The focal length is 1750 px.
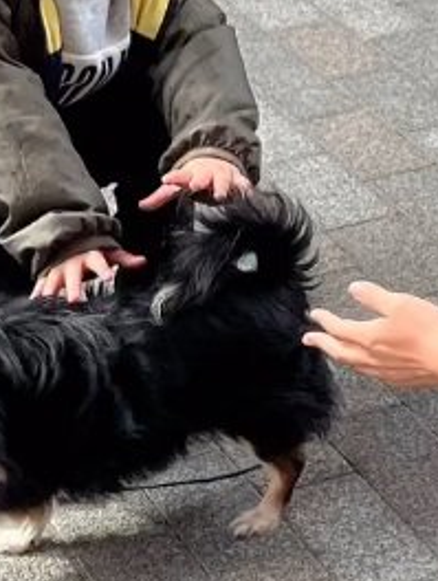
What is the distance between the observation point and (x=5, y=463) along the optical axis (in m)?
2.65

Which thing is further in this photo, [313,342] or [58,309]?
[58,309]

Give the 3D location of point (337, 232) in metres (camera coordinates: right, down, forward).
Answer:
(0.25, -0.12, 3.72)

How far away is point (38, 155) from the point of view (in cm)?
279

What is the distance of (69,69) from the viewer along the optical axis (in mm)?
3020

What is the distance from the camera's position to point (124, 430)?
107 inches

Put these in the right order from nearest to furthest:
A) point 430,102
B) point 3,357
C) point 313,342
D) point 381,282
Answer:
point 313,342 < point 3,357 < point 381,282 < point 430,102

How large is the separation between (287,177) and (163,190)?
3.47ft

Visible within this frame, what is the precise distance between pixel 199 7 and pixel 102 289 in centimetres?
61

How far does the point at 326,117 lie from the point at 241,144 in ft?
3.87

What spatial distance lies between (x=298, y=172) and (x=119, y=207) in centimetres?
68

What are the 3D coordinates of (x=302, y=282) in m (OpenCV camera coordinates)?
(0.13, -0.01, 2.84)

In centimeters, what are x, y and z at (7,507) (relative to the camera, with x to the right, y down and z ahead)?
(-33, 34, 269)

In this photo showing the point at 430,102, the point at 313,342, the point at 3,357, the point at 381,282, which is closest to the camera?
the point at 313,342

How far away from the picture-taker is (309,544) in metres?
2.90

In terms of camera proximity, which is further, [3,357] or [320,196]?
[320,196]

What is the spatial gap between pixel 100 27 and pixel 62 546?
89cm

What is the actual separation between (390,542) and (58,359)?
663mm

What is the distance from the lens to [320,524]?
2.94 meters

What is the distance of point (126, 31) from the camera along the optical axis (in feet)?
10.1

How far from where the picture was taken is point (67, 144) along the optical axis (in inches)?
111

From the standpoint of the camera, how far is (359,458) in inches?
122

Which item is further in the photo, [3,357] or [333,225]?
[333,225]
